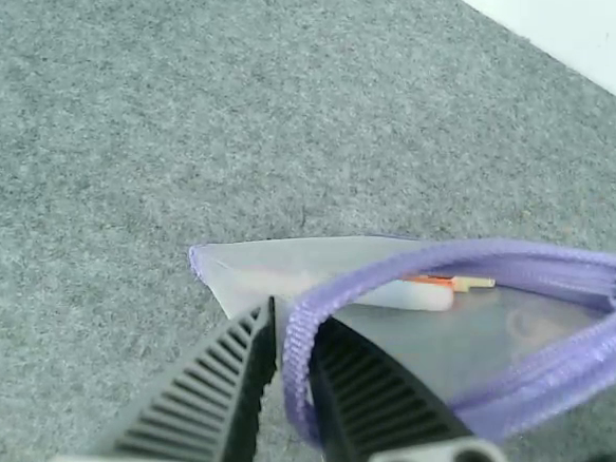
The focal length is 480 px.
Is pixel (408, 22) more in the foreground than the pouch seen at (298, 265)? no
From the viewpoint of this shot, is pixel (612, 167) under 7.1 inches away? no
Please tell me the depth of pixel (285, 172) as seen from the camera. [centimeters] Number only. 33.1
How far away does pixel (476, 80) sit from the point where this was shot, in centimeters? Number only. 39.9
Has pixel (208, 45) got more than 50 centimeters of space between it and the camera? no
